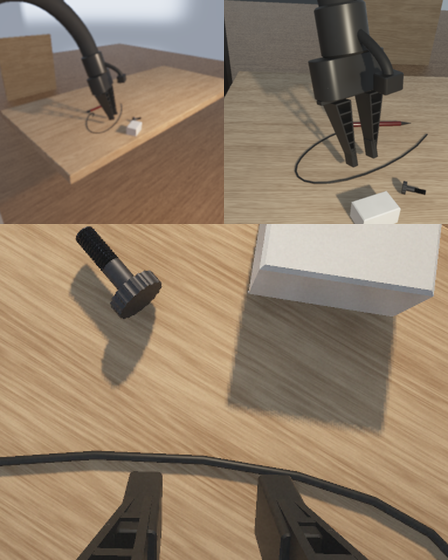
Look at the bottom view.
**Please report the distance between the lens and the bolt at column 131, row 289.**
approximately 132 mm

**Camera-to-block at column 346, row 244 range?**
approximately 128 mm

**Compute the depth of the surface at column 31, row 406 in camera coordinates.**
approximately 145 mm

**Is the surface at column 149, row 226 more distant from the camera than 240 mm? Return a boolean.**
false

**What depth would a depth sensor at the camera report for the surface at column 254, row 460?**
approximately 151 mm

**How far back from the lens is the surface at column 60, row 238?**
approximately 150 mm

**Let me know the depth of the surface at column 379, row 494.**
approximately 153 mm

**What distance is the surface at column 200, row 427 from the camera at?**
approximately 150 mm

